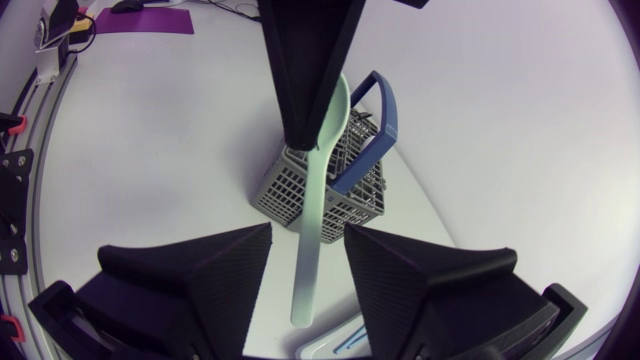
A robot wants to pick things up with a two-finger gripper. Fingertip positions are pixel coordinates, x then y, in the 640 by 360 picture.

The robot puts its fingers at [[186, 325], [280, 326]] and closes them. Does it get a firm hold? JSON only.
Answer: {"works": false, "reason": "finger_hits_object"}

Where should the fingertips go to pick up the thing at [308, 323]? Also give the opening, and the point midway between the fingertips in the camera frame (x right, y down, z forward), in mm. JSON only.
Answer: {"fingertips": [[248, 313], [315, 309]], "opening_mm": 45, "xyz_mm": [-16, 87, 118]}

